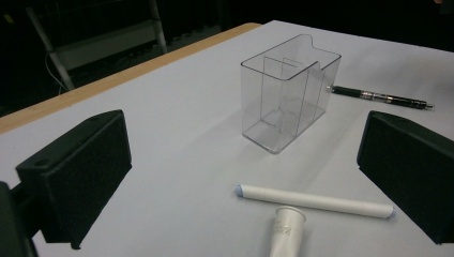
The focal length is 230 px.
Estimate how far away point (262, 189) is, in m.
0.237
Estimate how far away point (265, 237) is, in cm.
21.0
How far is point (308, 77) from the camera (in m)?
0.251
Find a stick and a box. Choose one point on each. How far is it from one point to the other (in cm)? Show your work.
Stick: at (315, 201), depth: about 22.5 cm
Box: at (289, 93), depth: about 23.6 cm
Difference across the image: about 10.9 cm
Depth difference = 23.6 - 22.5 = 1.1 cm
Straight-line distance = sqrt(difference across the image^2 + depth difference^2) = sqrt(10.9^2 + 1.1^2) = 11.0 cm
